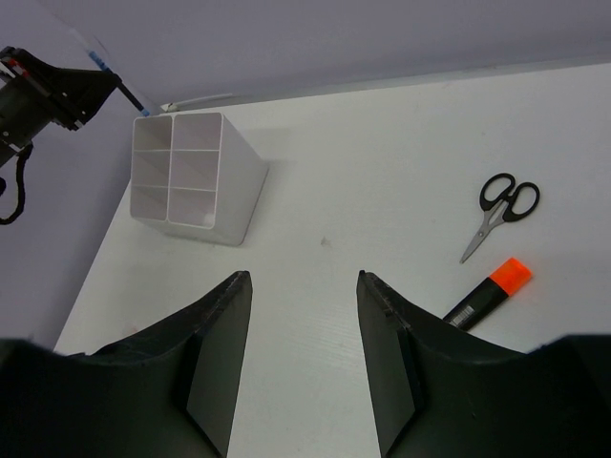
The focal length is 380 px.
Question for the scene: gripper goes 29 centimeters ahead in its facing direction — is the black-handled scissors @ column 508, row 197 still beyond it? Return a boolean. False
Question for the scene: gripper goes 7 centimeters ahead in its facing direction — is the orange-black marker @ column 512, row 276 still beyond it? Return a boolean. True
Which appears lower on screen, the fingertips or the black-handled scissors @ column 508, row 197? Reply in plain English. In the picture, the fingertips appear lower than the black-handled scissors @ column 508, row 197.
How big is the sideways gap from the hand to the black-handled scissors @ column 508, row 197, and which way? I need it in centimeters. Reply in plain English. The TCP must translate sideways to align with the black-handled scissors @ column 508, row 197, by 22.9 centimeters to the right.
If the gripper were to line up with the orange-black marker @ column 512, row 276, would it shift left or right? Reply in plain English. Relative to the end effector, the orange-black marker @ column 512, row 276 falls on the right.
